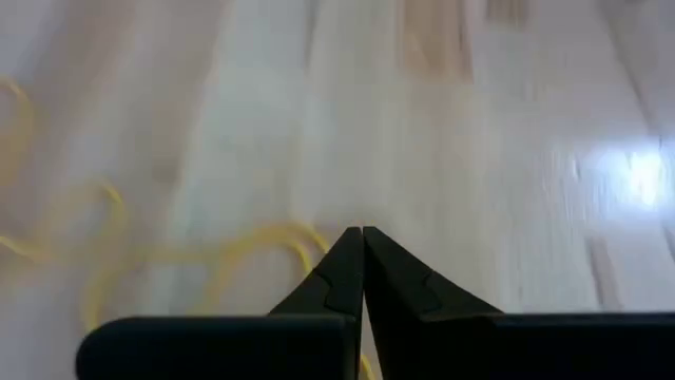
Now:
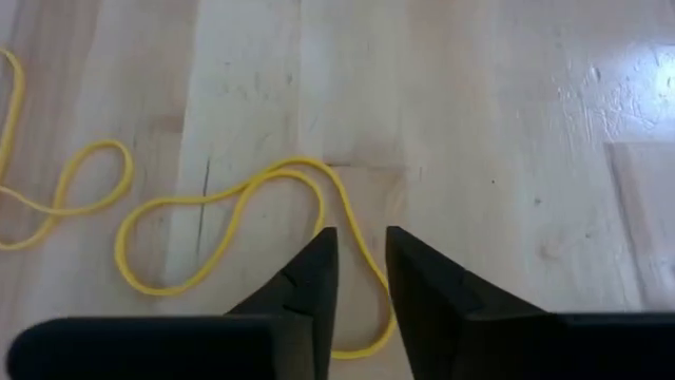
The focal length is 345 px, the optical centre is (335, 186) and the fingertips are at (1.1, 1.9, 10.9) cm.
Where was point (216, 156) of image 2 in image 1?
[208, 212]
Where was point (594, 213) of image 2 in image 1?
[572, 300]
